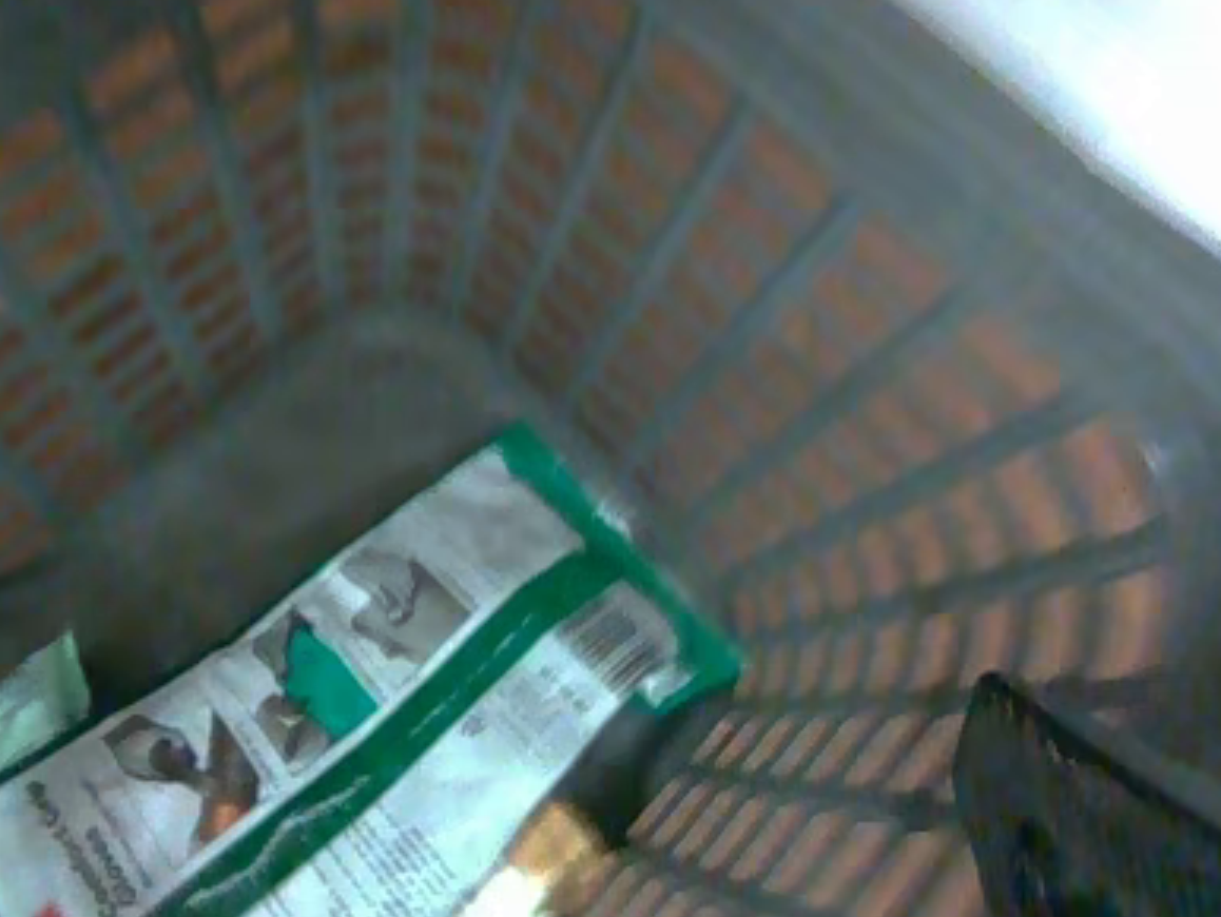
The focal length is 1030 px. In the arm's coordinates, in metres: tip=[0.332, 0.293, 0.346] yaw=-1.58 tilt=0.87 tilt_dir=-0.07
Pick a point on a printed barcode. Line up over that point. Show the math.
Printed barcode: at (618, 630)
Going straight down, the gripper lands at: (386, 795)
Gap right in the image ≈ 0.085 m
Gap up in the image ≈ 0.059 m
Image right, in the arm's axes = (cos(yaw), sin(yaw)) = (cos(-1.58), sin(-1.58)) = (-0.009, -1.000)
Image up, in the arm's axes = (-sin(yaw), cos(yaw)) = (1.000, -0.009)
Move = gap right × image right + gap up × image up = 0.085 × (-0.009, -1.000) + 0.059 × (1.000, -0.009) = (0.058, -0.086) m
Goal = tip + move = (0.332, 0.293) + (0.058, -0.086) = (0.390, 0.207) m
Length of the move = √(0.058² + (-0.086)²) = 0.104 m
Already lined up (within 0.02 m)? 0.104 ≥ 0.02, so no
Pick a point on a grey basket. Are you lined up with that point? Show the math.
Grey basket: at (412, 105)
Going straight down, the gripper lands at: (386, 795)
Gap right in the image ≈ -0.002 m
Gap up in the image ≈ 0.201 m
Image right, in the arm's axes = (cos(yaw), sin(yaw)) = (cos(-1.58), sin(-1.58)) = (-0.009, -1.000)
Image up, in the arm's axes = (-sin(yaw), cos(yaw)) = (1.000, -0.009)
Move = gap right × image right + gap up × image up = -0.002 × (-0.009, -1.000) + 0.201 × (1.000, -0.009) = (0.201, 0.000) m
Goal = tip + move = (0.332, 0.293) + (0.201, 0.000) = (0.533, 0.293) m
Length of the move = √(0.201² + 0.000²) = 0.201 m
Lined up (within 0.02 m)? 0.201 ≥ 0.02, so no
